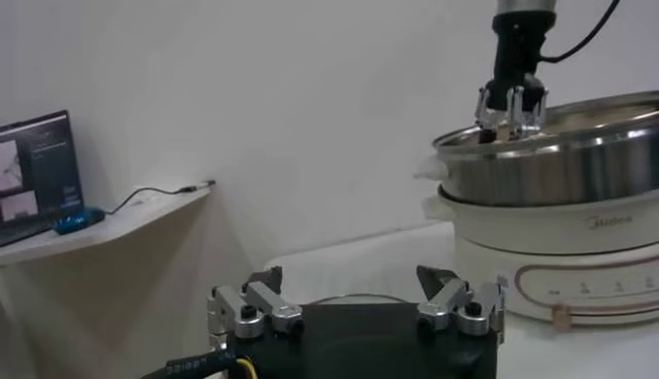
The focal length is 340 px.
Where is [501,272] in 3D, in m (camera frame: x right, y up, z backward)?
(0.199, -0.093, -0.395)

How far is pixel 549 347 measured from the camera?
35.6cm

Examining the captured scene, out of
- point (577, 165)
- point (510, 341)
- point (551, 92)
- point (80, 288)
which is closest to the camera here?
point (577, 165)

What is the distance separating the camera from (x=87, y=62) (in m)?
0.791

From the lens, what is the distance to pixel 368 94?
0.745 m

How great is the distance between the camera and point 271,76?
75.7cm

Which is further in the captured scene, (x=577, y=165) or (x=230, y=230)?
(x=230, y=230)

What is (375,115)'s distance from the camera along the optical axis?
75.3cm

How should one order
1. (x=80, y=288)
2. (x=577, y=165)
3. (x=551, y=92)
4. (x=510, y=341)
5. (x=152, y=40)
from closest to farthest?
(x=577, y=165)
(x=510, y=341)
(x=551, y=92)
(x=152, y=40)
(x=80, y=288)

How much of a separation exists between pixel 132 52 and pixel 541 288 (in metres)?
0.911

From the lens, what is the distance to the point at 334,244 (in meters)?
0.819

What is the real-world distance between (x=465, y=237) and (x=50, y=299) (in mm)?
1105

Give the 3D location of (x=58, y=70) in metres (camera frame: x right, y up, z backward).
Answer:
(-0.658, 0.292, -0.801)

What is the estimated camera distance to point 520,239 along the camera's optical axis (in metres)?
0.370

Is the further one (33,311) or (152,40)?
(33,311)

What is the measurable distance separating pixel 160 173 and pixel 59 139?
9.77 inches

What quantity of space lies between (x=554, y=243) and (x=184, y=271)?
825 millimetres

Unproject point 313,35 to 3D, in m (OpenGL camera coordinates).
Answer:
(-0.042, 0.340, -0.730)

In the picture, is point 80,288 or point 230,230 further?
point 80,288

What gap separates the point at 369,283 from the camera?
595 mm

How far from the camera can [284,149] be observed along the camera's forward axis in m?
0.788

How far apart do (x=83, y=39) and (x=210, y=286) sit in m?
0.663

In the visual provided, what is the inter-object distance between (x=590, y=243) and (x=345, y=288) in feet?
1.211
